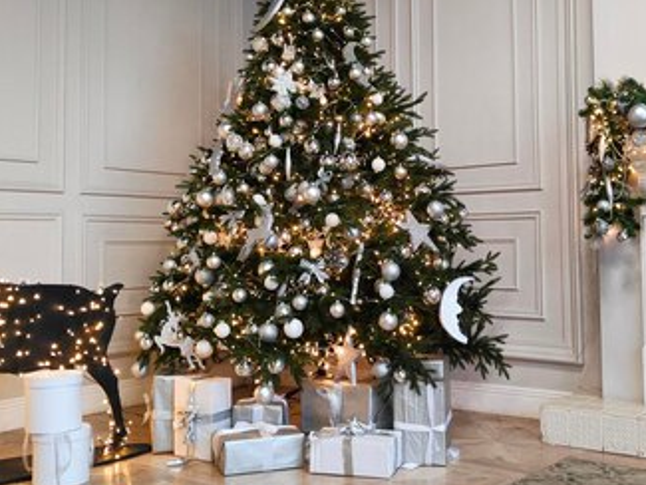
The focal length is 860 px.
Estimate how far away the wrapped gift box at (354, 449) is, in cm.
322.5
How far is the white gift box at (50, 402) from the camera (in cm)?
308.0
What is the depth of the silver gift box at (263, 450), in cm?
329.9
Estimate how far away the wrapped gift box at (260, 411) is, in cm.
361.5
